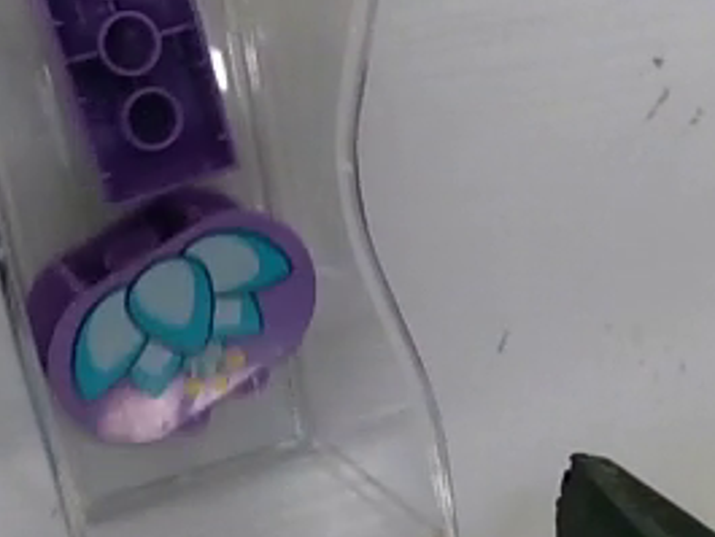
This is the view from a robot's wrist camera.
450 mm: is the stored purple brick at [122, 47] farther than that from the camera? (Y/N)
N
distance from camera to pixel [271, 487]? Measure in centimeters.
The estimated depth of pixel [271, 487] from the camera is 28.0 cm.
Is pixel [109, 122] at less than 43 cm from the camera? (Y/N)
Y
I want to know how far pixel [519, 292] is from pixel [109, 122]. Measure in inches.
The vector from pixel [519, 292] to pixel [109, 122] has a length of 5.2 in.
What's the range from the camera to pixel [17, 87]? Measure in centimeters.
Pixel [17, 87] lies at roughly 23.6 cm from the camera.
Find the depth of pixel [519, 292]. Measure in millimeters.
Pixel [519, 292] appears at a camera distance of 303 mm.
